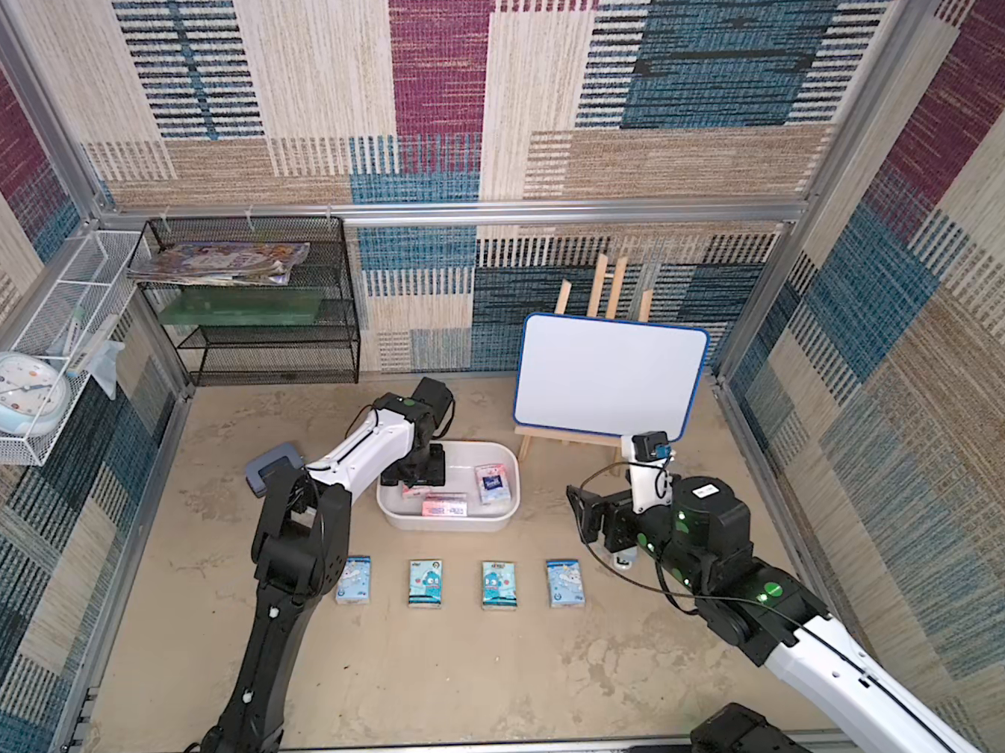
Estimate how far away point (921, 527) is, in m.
0.774
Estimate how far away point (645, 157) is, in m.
0.908
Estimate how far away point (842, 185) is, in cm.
90.5
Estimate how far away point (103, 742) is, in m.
0.795
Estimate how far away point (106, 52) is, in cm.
77.5
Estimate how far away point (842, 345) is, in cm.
91.4
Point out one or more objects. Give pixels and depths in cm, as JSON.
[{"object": "pink white tissue pack", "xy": [431, 507], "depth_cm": 92.7}, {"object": "pink blue tissue pack", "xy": [493, 486], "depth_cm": 101.5}, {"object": "blue framed whiteboard", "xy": [572, 372], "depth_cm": 95.4}, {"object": "colourful magazine on shelf", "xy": [242, 263], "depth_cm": 87.2}, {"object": "white round clock", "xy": [22, 393], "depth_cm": 68.6}, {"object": "green board on shelf", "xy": [190, 304], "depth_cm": 101.7}]
